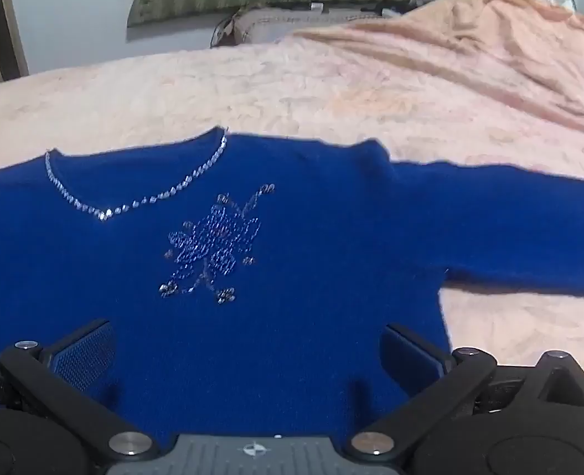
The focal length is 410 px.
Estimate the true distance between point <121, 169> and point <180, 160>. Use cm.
Roughly 5.4 cm in a straight line.
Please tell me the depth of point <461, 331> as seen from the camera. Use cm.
About 19.9 cm from the camera.
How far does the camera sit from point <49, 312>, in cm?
Approximately 20.5 cm.
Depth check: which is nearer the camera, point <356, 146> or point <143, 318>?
That would be point <143, 318>.
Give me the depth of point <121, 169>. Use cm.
Roughly 33.7 cm.
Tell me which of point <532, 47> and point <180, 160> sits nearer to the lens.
Going with point <180, 160>.
